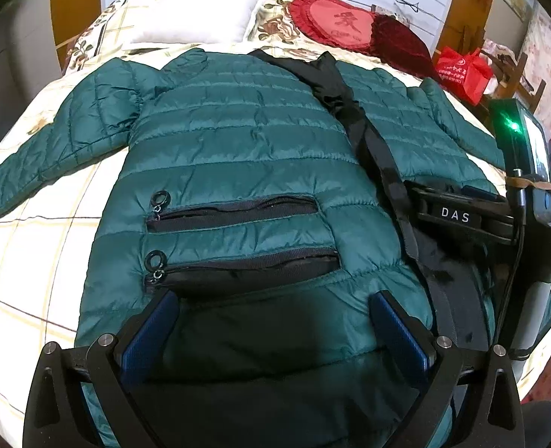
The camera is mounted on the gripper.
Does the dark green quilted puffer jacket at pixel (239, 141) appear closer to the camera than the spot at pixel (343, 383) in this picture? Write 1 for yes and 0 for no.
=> 0
